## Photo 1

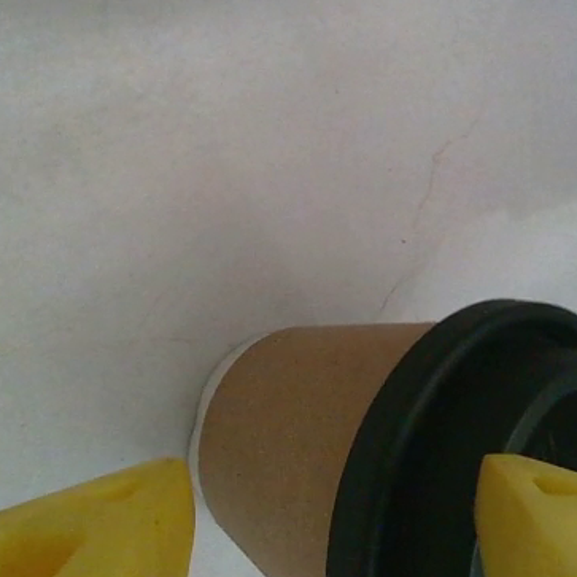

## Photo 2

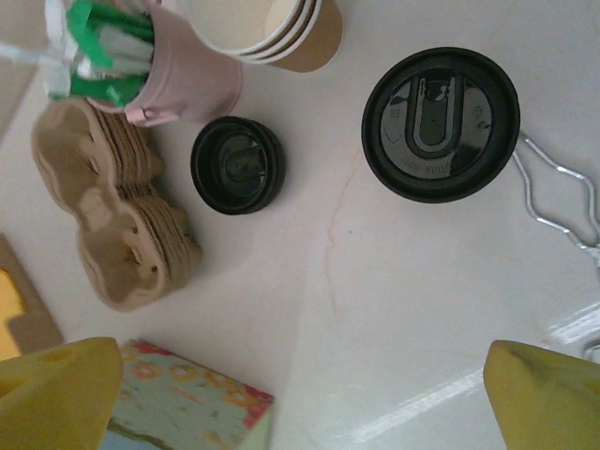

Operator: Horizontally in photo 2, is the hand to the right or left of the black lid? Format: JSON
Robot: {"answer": "left"}
